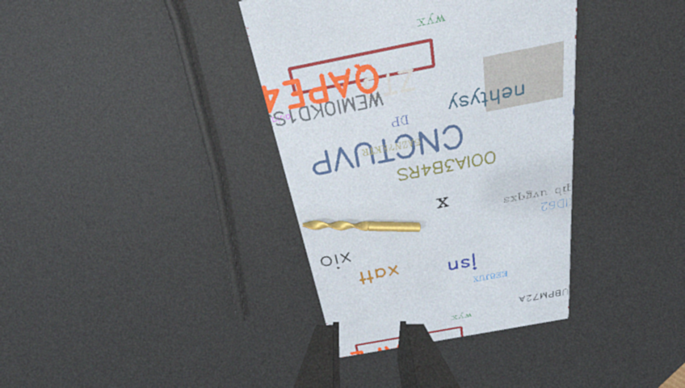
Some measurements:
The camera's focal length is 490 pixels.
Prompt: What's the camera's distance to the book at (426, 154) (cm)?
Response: 22.7cm.

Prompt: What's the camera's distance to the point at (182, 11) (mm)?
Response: 203mm.

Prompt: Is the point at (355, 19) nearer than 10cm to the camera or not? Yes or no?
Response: No.

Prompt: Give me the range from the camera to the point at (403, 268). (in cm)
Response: 25.6cm.

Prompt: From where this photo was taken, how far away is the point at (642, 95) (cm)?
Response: 22.8cm.

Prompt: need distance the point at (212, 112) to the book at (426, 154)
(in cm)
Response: 10.1cm.

